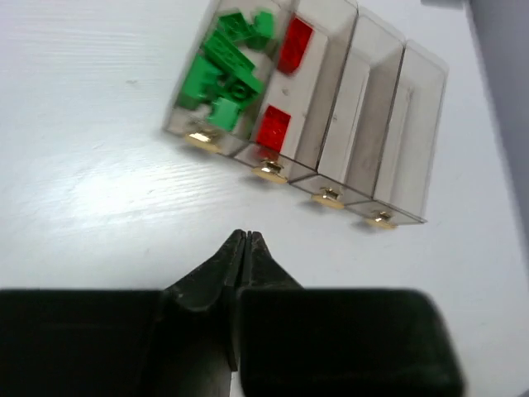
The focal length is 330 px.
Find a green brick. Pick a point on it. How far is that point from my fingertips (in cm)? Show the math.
Where the fingertips would meet: at (246, 238), depth ~ 14.9 cm
Green brick: at (225, 115), depth ~ 32.4 cm
Ahead = object depth - fingertip depth = 32.4 - 14.9 = 17.5 cm
Right of the fingertips ~ -2.8 cm
Down from the fingertips ~ -10.3 cm
Straight-line distance = sqrt(ahead**2 + right**2 + down**2) = sqrt(17.5**2 + (-2.8)**2 + (-10.3)**2) = 20.5 cm
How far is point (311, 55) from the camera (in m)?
0.432
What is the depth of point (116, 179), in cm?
32.5
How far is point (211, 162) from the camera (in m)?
0.364
